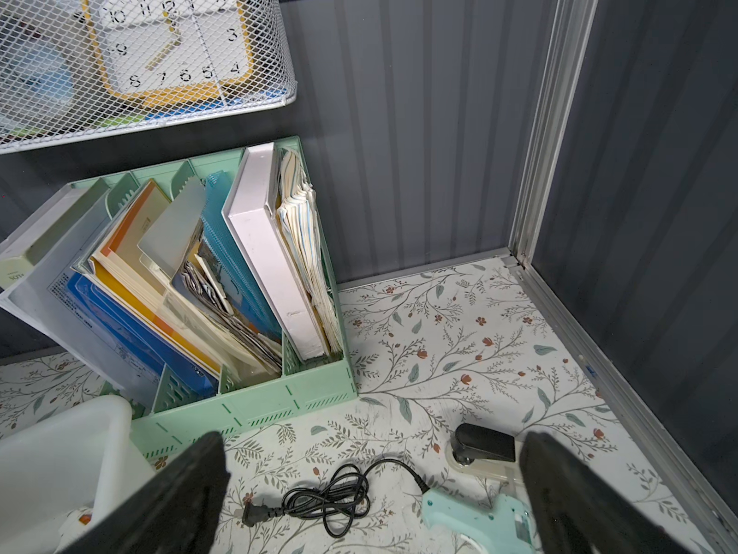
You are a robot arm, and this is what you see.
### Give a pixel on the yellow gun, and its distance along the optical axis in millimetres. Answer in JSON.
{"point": null, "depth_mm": null}

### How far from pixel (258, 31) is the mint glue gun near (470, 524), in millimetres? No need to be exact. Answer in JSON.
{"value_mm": 522}

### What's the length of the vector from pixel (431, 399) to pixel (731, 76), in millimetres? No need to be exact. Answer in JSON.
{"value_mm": 438}

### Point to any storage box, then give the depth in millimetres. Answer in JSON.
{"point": [36, 446], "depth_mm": 378}

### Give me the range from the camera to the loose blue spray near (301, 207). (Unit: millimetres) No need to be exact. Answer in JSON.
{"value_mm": null}

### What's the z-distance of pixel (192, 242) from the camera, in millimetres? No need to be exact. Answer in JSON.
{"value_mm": 385}

